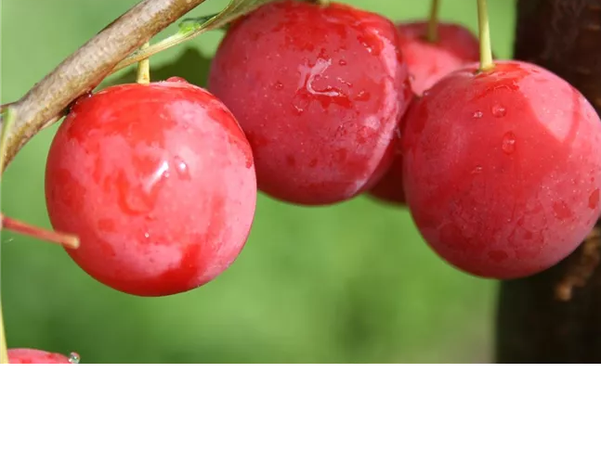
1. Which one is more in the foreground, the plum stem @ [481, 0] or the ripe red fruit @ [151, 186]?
the ripe red fruit
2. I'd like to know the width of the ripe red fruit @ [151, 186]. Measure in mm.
29mm
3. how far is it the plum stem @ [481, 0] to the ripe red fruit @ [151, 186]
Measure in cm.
6.3cm
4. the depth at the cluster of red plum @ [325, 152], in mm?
193mm
